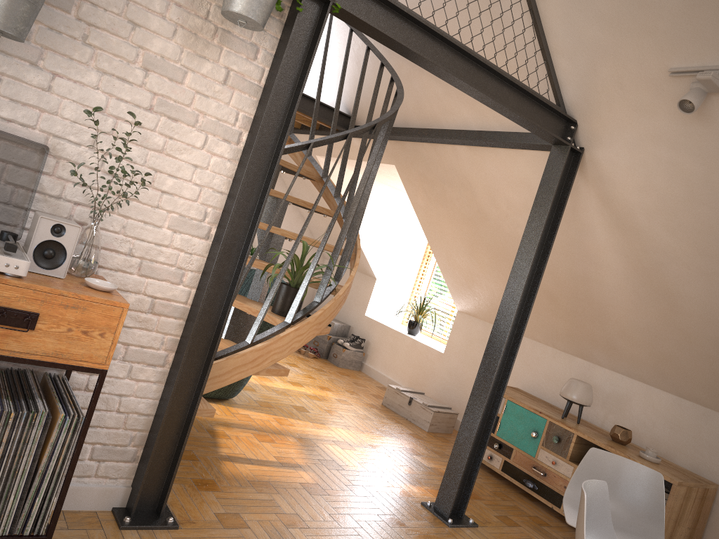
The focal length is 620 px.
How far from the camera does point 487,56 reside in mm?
3950

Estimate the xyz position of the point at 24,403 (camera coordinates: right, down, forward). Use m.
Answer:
(-1.08, 0.52, 2.01)

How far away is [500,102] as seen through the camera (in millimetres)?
3330

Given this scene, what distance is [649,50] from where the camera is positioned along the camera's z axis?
3.08 meters

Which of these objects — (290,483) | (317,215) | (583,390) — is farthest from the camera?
(317,215)

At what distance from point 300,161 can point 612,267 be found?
2405mm

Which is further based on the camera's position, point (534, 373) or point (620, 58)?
point (534, 373)

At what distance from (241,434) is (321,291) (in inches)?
49.1

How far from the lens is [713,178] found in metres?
3.23

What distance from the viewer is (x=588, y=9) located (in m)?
3.20

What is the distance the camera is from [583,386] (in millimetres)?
4645

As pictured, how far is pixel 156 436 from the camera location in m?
2.60

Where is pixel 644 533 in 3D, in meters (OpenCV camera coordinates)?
(1.17, 1.19, 2.55)

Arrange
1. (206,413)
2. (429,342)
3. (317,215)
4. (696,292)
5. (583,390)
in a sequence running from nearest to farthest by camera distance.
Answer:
(206,413)
(696,292)
(583,390)
(429,342)
(317,215)

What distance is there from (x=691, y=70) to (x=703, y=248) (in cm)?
111

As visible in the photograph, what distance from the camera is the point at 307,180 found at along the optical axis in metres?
7.44

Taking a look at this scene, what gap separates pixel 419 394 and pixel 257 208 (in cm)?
390

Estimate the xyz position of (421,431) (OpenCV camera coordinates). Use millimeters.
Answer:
(554, 1677, 5541)

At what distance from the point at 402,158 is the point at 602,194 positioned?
1997 mm

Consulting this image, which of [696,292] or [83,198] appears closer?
[83,198]

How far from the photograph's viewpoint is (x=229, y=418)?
423 centimetres

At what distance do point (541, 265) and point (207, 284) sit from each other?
2117mm
